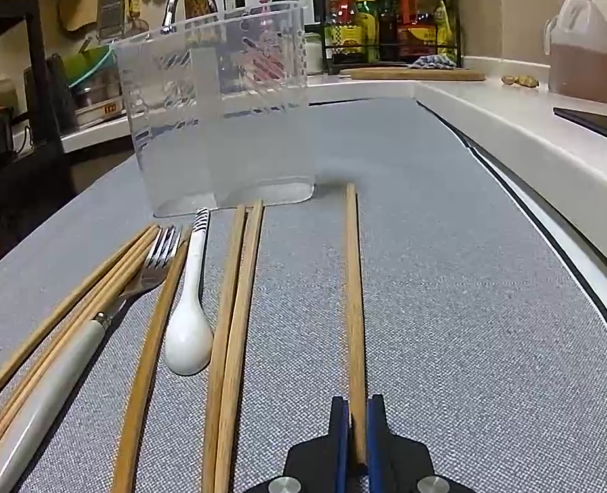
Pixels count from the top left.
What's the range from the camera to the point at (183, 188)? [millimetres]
323
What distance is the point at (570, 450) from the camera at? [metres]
0.095
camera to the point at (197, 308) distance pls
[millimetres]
179
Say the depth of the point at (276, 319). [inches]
7.1
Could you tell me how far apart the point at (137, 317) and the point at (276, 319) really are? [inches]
3.1
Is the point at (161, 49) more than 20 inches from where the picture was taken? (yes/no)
no
